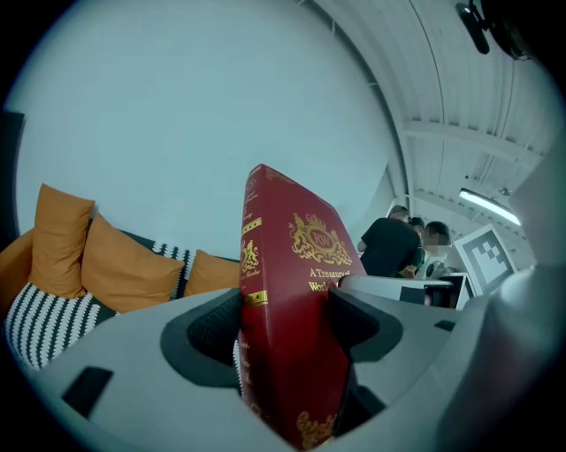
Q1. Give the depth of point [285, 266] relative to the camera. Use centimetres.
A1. 9.0 cm.

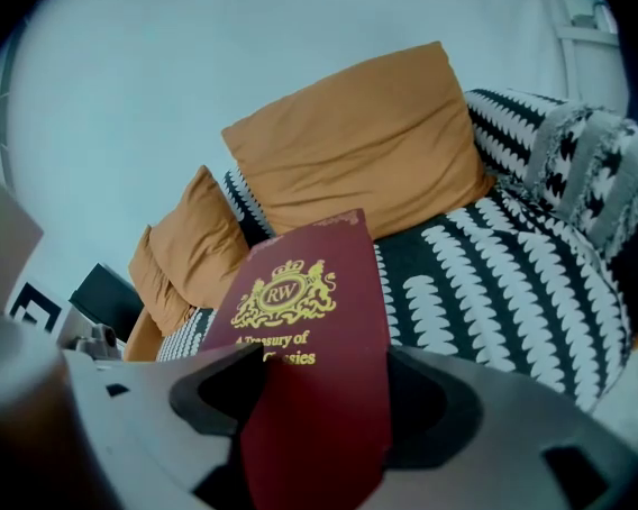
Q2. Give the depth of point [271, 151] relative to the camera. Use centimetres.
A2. 29.2 cm.

